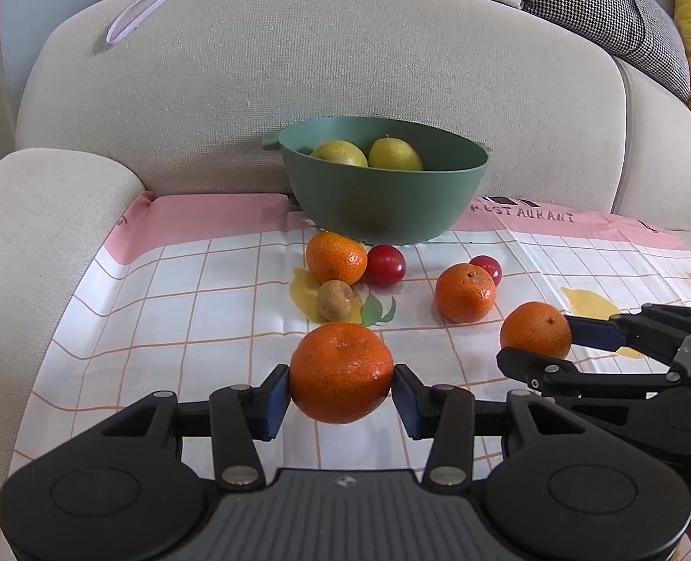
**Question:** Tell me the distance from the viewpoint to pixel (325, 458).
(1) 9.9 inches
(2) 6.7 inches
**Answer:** 2

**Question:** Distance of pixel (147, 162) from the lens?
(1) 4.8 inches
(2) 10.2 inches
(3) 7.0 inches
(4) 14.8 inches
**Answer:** 4

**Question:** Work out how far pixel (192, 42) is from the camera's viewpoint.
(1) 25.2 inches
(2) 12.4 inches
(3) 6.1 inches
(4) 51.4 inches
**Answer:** 2

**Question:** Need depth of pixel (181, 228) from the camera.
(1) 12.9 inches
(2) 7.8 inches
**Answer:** 1

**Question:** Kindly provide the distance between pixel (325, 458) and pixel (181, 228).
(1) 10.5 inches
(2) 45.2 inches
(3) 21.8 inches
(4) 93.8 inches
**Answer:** 1

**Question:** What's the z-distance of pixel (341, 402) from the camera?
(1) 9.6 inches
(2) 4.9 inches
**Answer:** 2

